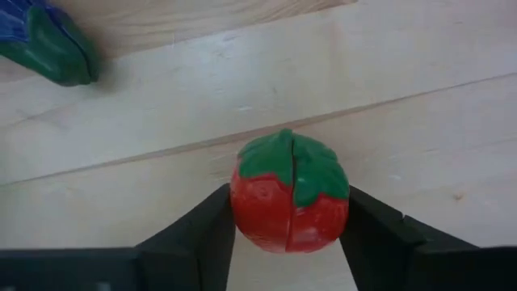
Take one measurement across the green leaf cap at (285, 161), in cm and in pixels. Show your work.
Actual size ≈ 3.7 cm
Edges: (250, 142), (348, 195)
Size in the image = sqrt((348 - 250)^2 + (195 - 142)^2) = 111 px
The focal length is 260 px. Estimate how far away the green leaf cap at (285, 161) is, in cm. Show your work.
Distance = focal length * actual size / size in the image = 260 * 3.7 / 111 = 8.7 cm
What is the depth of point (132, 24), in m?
0.113
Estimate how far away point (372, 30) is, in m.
0.112
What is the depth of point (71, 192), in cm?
11.9
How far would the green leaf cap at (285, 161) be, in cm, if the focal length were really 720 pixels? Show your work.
Distance = focal length * actual size / size in the image = 720 * 3.7 / 111 = 24.0 cm
